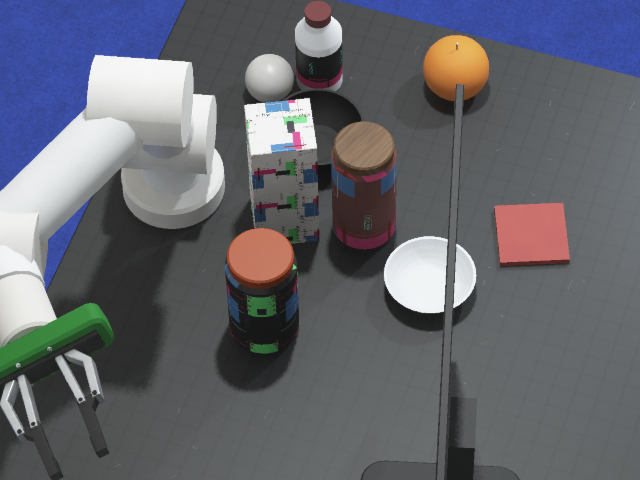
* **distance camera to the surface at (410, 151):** 9.9 ft
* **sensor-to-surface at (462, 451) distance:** 8.1 ft
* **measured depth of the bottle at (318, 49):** 9.8 ft
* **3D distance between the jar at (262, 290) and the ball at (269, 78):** 1.1 ft
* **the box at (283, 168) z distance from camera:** 9.3 ft
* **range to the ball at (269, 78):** 9.9 ft
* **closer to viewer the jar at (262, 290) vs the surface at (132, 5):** the jar at (262, 290)
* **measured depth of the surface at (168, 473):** 9.1 ft
